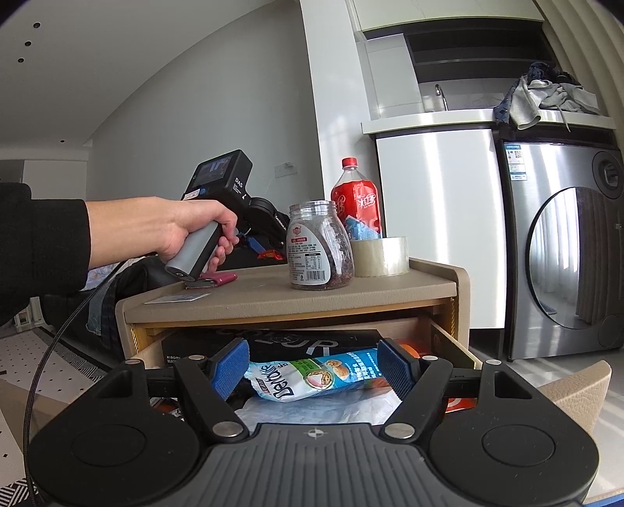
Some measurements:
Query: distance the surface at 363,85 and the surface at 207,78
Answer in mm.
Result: Measured in 3D, the distance from the surface at 363,85 to the surface at 207,78 is 1702mm.
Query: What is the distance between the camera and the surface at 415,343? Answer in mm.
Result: The surface at 415,343 has a depth from the camera of 368mm.
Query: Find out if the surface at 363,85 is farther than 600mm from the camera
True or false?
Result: True.
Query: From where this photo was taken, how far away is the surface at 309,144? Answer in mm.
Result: The distance between the lens and the surface at 309,144 is 1774mm.
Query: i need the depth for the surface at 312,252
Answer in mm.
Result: From the lens, the surface at 312,252 is about 344mm away.
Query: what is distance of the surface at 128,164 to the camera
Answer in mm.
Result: The depth of the surface at 128,164 is 2642mm.
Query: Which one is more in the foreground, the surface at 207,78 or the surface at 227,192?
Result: Out of the surface at 207,78 and the surface at 227,192, closest to the camera is the surface at 227,192.
